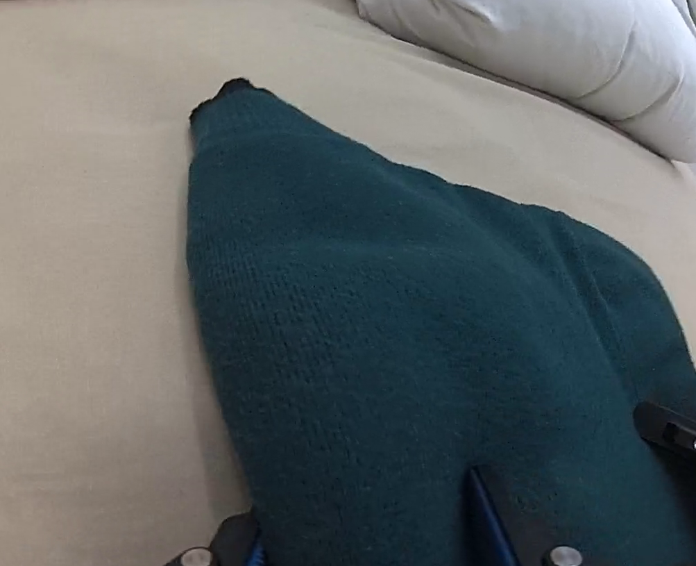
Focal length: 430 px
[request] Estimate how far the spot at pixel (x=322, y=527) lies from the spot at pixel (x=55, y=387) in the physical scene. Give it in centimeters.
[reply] ~8.7 centimeters
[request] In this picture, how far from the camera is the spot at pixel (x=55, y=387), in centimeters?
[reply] ~10.1 centimeters
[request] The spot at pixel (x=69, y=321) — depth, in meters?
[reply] ~0.114 meters
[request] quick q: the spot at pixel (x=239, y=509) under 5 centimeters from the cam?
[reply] no
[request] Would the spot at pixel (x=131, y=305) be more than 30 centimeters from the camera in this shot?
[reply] no
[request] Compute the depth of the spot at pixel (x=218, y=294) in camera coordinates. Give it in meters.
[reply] ~0.117 meters
